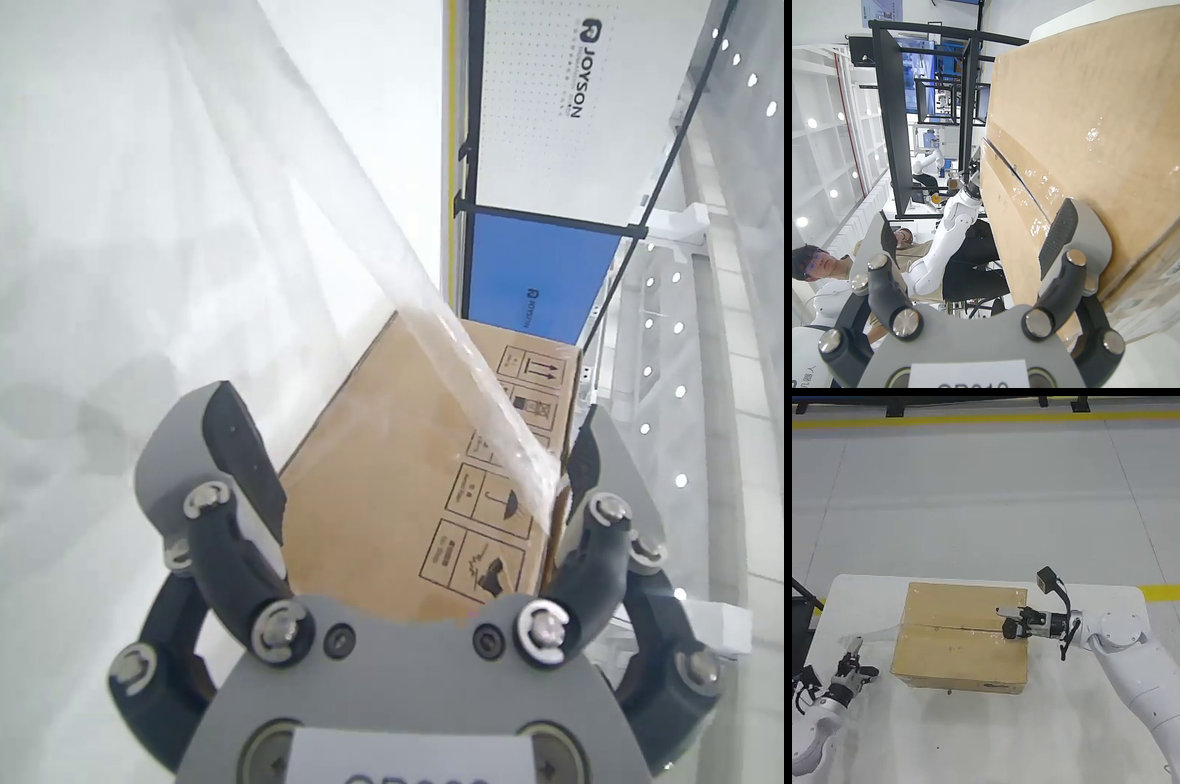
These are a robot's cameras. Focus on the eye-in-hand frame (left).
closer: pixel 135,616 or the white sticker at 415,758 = the white sticker at 415,758
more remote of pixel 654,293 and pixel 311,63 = pixel 654,293
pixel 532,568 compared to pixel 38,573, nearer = pixel 38,573
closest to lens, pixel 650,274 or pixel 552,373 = pixel 552,373
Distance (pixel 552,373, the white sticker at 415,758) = 10.0 inches
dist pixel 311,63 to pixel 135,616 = 10.5 inches
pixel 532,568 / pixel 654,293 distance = 329.6 inches
